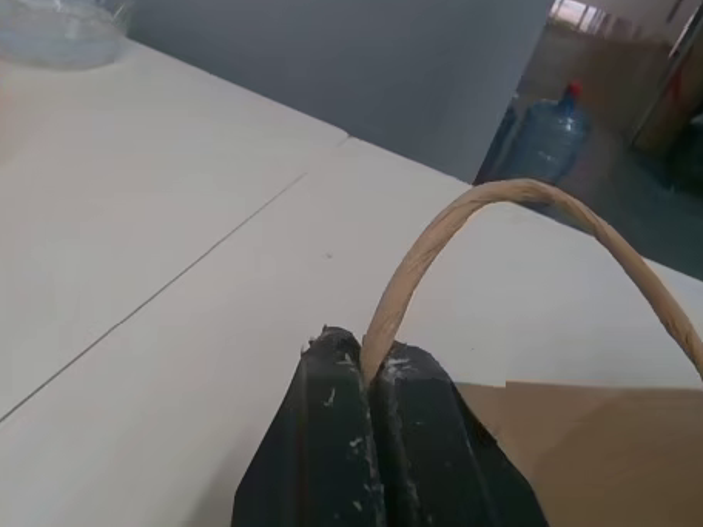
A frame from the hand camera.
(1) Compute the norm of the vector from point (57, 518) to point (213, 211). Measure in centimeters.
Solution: Roughly 26.3 cm
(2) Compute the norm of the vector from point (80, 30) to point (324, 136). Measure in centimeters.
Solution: Roughly 26.1 cm
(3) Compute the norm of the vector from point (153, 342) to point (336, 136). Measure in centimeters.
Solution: Roughly 38.0 cm
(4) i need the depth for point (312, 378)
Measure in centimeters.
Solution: Roughly 7.4 cm
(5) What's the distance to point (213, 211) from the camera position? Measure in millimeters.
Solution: Roughly 453 mm
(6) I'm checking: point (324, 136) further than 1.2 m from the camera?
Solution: Nope
